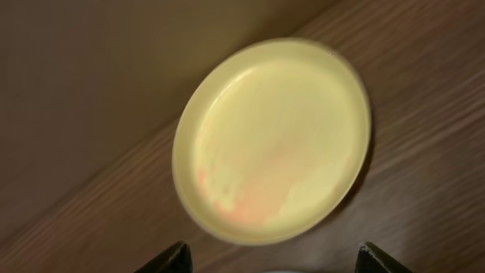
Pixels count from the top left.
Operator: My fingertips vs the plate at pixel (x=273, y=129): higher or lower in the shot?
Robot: Lower.
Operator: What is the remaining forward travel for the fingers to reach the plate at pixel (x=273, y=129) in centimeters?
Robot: 18.0 centimeters.
